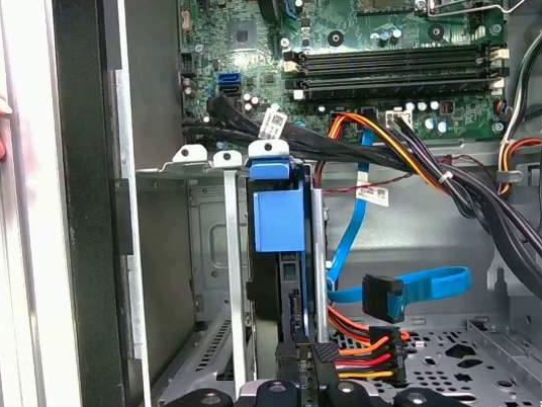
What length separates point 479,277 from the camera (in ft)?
1.050

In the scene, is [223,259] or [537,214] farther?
[223,259]

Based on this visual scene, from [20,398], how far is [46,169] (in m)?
0.206

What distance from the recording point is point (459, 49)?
0.959 feet

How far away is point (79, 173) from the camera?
0.530ft

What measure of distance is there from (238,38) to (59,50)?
0.174m

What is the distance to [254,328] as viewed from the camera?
181 millimetres

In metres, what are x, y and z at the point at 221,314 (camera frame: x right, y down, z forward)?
(-0.040, 0.091, 0.331)

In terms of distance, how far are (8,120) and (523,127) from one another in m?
0.420

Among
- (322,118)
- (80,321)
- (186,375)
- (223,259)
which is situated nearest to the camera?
(80,321)

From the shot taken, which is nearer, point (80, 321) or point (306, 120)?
point (80, 321)

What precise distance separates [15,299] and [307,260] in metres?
0.305

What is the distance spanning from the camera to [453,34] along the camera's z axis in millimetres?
298

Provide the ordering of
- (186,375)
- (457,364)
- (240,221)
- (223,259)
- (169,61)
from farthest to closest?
(223,259) → (169,61) → (457,364) → (186,375) → (240,221)

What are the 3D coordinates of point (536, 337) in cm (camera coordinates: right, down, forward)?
(18.6, 9.4, 27.4)

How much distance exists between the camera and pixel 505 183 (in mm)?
278

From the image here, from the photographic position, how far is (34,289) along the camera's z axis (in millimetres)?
353

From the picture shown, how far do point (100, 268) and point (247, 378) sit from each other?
0.081 metres

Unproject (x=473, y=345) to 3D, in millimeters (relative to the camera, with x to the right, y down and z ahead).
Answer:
(146, 103, 284)

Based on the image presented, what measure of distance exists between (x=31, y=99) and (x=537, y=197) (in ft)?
1.295

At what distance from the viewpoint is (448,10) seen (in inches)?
11.61

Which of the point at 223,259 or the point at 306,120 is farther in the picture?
the point at 223,259

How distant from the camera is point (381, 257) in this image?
327 mm
